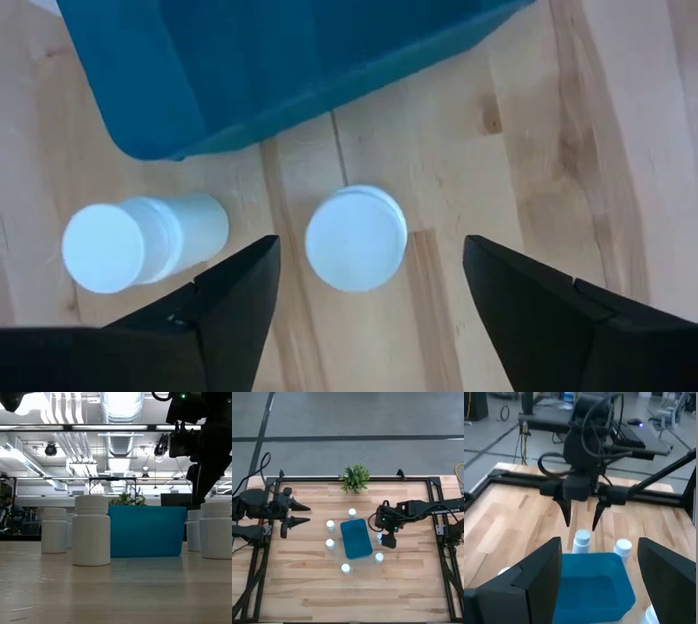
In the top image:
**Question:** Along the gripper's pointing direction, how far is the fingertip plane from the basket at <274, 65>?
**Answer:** 12 centimeters

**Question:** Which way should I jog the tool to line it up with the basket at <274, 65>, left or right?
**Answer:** left

